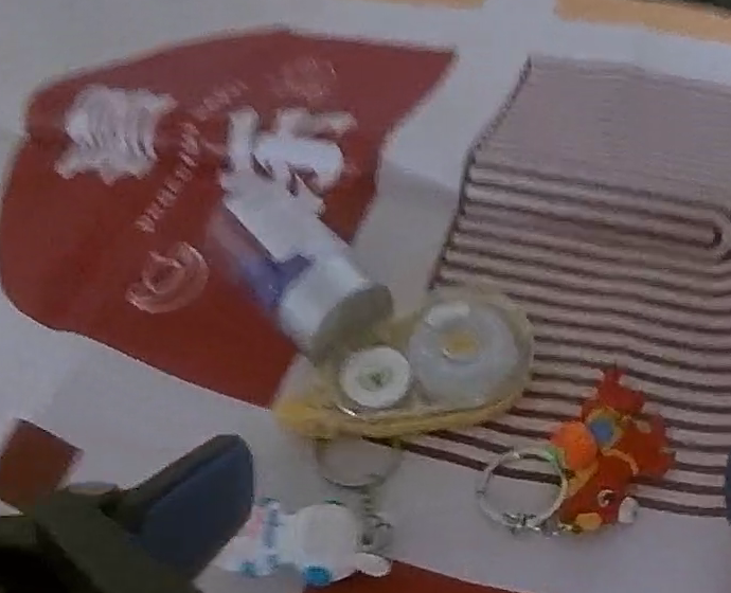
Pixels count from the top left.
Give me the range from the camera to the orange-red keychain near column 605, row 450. 236 mm, roughly.
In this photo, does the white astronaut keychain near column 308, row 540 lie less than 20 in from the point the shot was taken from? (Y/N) Y
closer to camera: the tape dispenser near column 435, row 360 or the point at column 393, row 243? The tape dispenser near column 435, row 360 is the nearer one.
